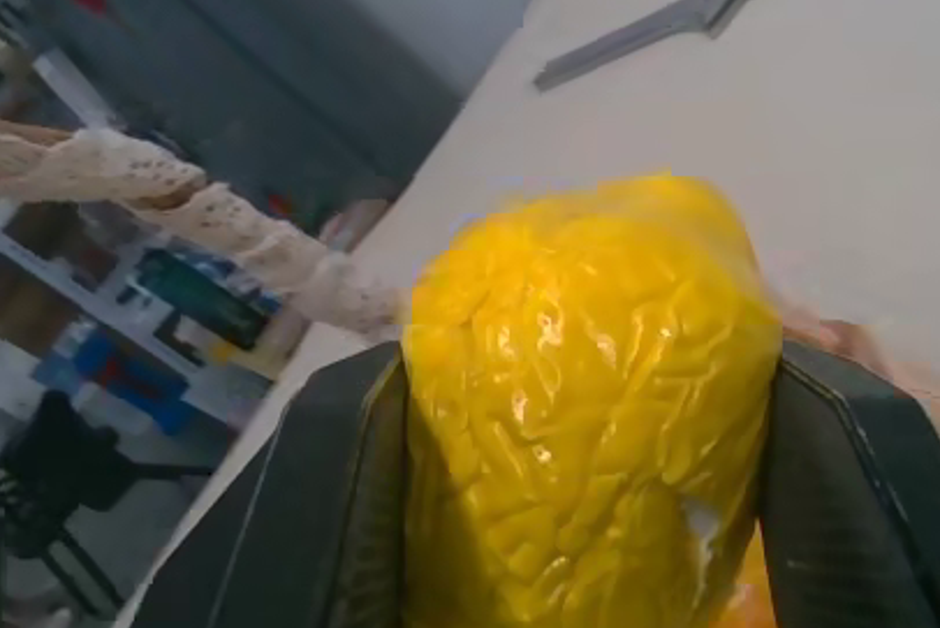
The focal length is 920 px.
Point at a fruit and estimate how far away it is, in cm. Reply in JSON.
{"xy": [579, 425], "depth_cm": 7.9}
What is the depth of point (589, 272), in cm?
8.2
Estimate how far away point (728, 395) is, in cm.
8.1
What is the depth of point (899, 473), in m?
0.068
